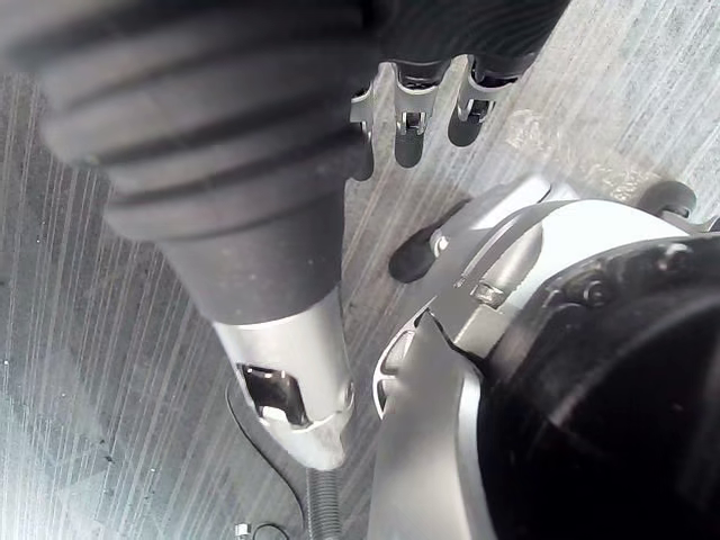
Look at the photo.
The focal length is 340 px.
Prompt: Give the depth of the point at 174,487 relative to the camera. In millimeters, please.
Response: I'd estimate 854mm.

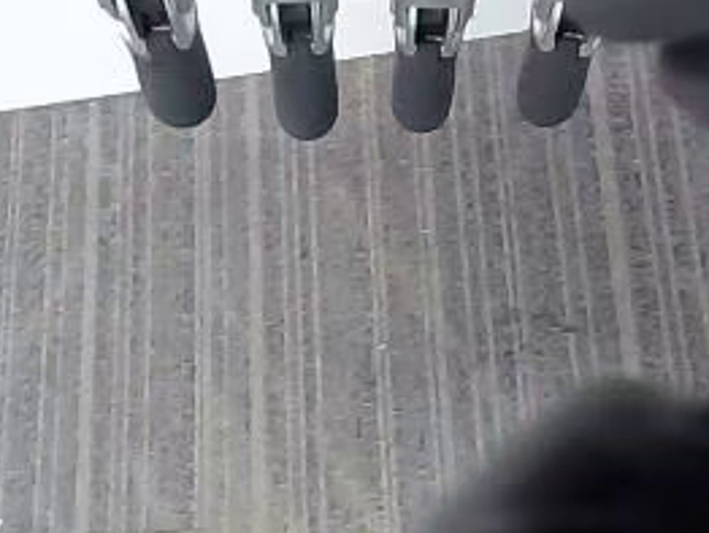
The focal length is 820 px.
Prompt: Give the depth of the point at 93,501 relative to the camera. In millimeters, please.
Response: I'd estimate 701mm.

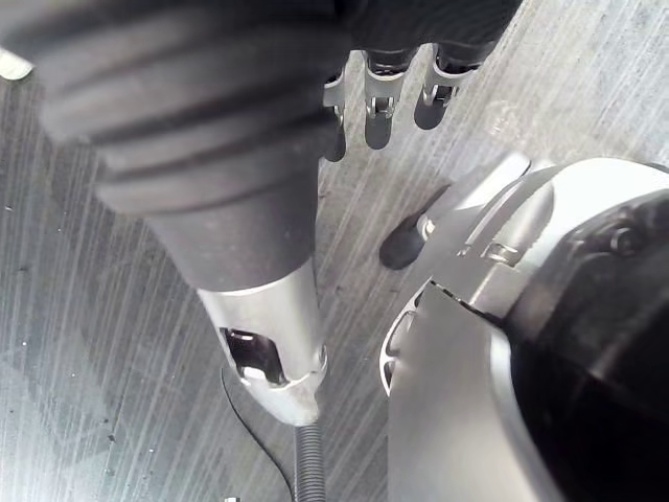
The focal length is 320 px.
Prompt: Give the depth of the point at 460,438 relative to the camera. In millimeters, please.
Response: I'd estimate 77mm.

